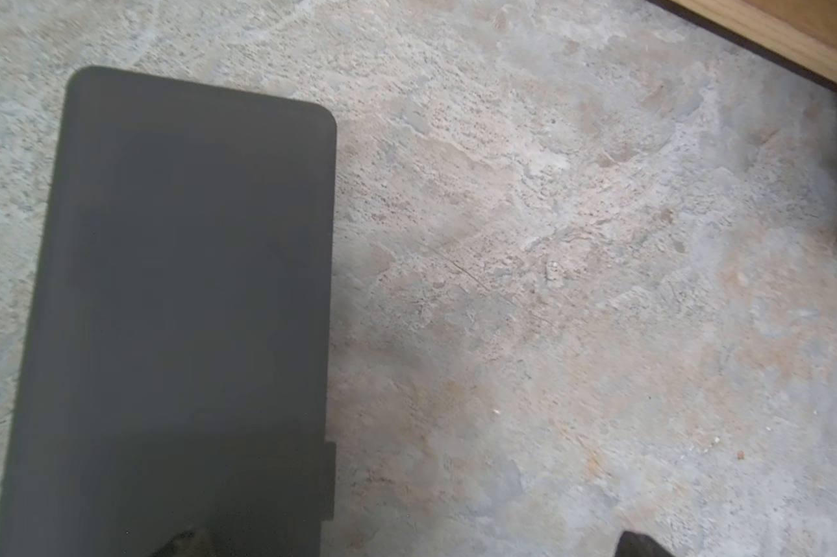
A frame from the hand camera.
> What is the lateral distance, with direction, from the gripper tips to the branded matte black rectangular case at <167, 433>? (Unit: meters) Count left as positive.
+0.059
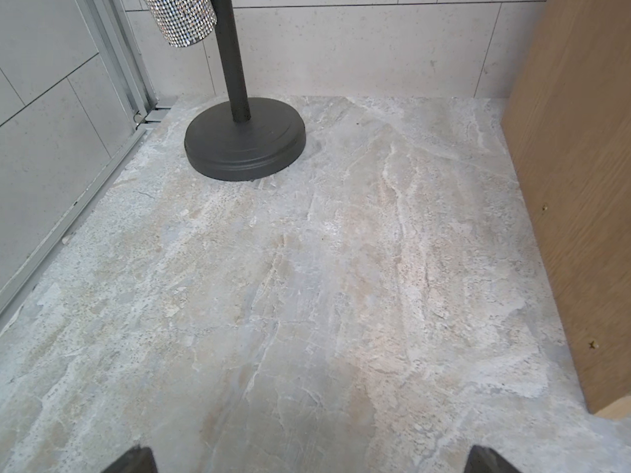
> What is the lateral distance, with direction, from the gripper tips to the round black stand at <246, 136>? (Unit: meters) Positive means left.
+0.058
